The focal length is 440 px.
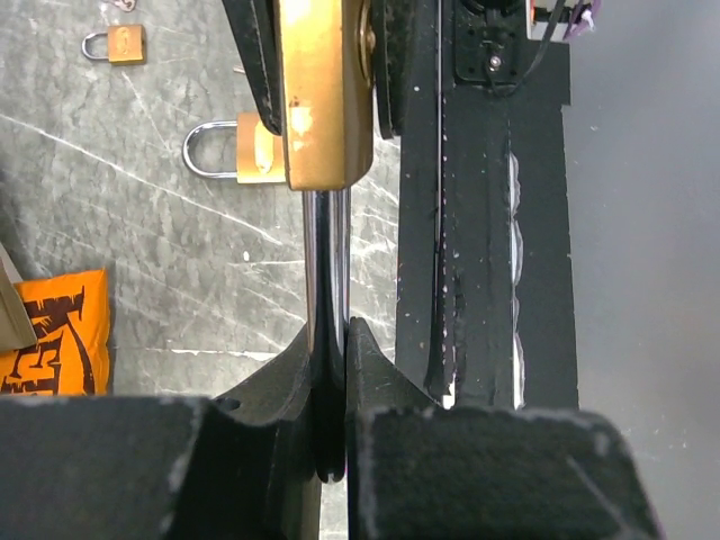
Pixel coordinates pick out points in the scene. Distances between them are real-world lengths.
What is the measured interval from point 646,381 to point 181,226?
429mm

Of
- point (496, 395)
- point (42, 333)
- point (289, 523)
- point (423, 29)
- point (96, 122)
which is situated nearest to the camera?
point (289, 523)

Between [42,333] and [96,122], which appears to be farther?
[96,122]

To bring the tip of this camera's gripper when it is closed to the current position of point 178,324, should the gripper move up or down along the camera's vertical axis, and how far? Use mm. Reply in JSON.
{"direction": "down", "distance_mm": 27}

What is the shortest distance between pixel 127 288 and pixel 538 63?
0.43 metres

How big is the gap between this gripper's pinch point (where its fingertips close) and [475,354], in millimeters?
259

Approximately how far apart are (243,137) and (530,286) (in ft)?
0.94

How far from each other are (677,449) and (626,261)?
165 mm

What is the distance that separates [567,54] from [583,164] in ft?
0.37

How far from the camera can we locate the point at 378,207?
1.307 feet

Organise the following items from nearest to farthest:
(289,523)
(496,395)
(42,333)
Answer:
(289,523)
(42,333)
(496,395)

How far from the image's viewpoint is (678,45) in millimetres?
433

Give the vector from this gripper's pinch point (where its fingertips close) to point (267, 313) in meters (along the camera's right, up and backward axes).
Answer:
(-0.073, -0.017, -0.231)

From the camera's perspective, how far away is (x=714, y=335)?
389mm

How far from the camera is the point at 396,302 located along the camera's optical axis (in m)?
0.39

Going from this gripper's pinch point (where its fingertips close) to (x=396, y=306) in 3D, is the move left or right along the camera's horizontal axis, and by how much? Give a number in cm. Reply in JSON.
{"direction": "right", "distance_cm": 4.0}

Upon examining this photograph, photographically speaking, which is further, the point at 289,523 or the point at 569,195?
the point at 569,195

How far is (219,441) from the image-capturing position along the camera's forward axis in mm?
37

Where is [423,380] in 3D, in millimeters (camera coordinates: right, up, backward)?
(56, -93, -381)

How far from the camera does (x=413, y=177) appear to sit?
0.41 meters

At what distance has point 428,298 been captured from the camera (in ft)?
1.30

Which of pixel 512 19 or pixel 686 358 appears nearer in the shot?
pixel 686 358

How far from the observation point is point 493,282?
0.39 metres

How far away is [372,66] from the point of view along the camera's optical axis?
0.08m

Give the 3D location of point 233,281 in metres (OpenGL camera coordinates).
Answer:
(-0.109, -0.008, -0.383)

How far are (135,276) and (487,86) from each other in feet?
1.20

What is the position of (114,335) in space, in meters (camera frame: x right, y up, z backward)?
(-0.208, -0.054, -0.372)
